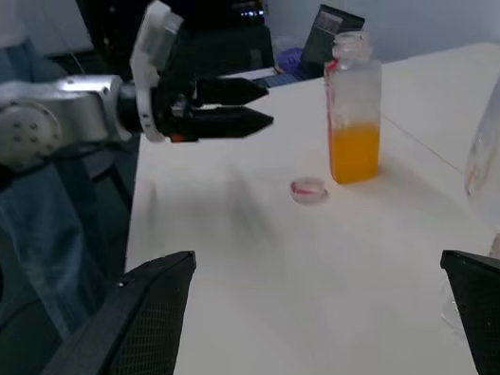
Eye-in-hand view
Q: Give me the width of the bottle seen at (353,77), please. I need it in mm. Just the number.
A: 54
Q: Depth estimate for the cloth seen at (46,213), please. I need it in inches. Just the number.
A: 30.4
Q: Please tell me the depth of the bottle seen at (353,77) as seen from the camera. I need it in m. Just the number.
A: 0.361
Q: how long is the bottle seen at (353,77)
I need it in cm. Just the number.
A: 15.4
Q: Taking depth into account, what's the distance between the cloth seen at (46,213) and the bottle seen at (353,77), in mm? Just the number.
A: 706
